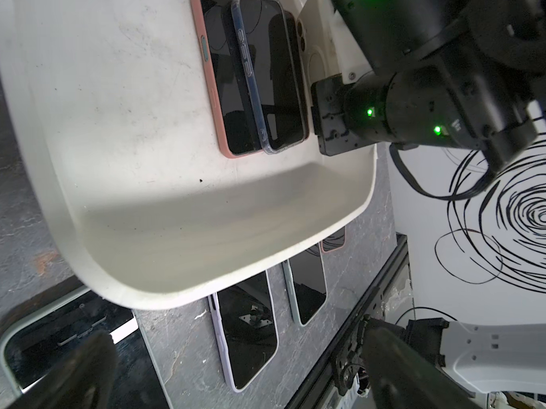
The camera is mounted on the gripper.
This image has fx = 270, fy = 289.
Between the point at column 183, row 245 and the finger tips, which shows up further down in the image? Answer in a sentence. The finger tips are further down in the image.
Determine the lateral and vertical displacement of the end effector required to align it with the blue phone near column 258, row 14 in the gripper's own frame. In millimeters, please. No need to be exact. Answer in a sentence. It's 21 millimetres to the right and 115 millimetres up in the gripper's frame.
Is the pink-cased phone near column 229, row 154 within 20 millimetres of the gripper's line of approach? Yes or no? yes
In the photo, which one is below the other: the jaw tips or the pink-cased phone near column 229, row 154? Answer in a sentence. The jaw tips appear below the pink-cased phone near column 229, row 154 in the photo.
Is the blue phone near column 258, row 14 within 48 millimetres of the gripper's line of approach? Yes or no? no
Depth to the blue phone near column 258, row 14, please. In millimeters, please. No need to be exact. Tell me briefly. 281 millimetres, roughly.
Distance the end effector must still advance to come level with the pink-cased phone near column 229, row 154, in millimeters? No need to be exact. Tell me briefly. About 188 millimetres along the axis.
